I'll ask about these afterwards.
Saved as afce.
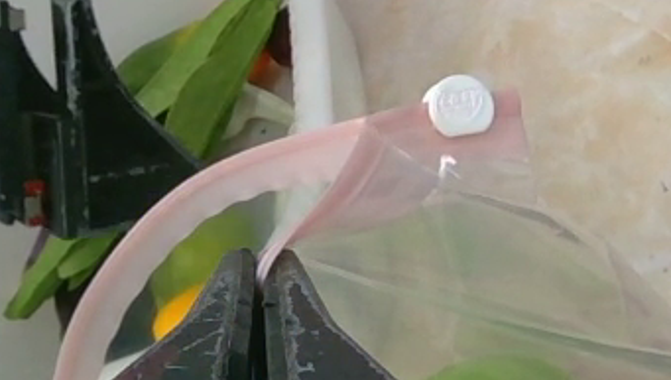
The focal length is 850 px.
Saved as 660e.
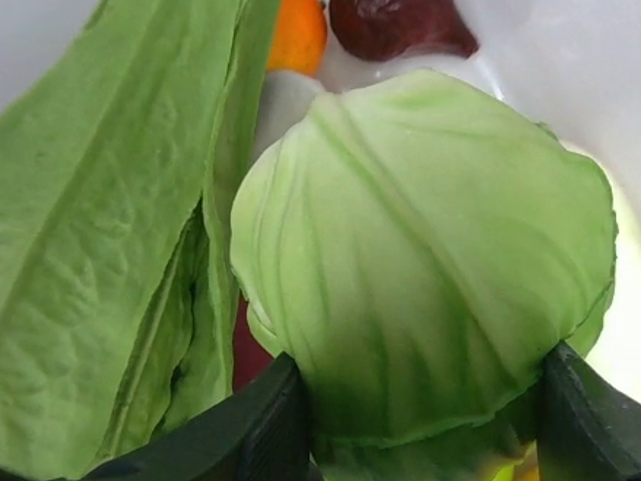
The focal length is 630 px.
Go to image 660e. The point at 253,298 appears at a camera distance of 13.3 centimeters.
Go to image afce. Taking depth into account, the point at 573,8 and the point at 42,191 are 34.5 centimeters apart.
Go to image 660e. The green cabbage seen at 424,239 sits 11.5 centimeters from the camera.
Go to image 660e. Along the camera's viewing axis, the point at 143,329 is 18.2 centimeters out.
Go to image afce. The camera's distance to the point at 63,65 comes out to 33.4 centimeters.
